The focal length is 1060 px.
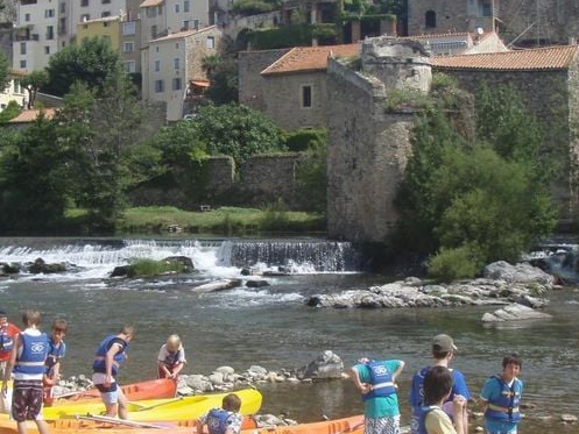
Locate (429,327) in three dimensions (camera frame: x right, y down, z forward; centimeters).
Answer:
(277, 220, 2111)

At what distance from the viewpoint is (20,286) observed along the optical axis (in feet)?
96.8

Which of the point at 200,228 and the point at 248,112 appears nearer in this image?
the point at 200,228

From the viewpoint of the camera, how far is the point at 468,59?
128 ft

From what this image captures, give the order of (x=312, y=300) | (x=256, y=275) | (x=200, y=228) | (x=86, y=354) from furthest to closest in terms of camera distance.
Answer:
(x=200, y=228)
(x=256, y=275)
(x=312, y=300)
(x=86, y=354)

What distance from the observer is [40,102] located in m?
60.4

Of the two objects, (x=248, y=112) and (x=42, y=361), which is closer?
(x=42, y=361)

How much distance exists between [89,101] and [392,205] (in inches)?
729

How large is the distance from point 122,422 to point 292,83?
141ft

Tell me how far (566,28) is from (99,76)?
2691 cm

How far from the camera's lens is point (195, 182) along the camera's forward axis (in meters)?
48.0

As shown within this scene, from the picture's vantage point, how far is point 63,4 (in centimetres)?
7979

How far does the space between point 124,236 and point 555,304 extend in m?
22.0

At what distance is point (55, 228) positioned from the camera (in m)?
45.4

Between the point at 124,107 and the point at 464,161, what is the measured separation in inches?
815

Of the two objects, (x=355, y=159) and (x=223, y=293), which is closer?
(x=223, y=293)

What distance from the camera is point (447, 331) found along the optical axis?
20753mm

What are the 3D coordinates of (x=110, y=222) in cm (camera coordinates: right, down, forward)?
(-761, 24, 4473)

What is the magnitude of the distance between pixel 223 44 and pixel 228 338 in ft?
160

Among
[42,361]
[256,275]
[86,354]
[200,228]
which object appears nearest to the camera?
[42,361]

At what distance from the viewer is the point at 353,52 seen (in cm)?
4568

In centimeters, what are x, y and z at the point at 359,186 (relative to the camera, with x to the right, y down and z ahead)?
(228, -98, 3494)

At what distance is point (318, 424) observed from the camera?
10.6m
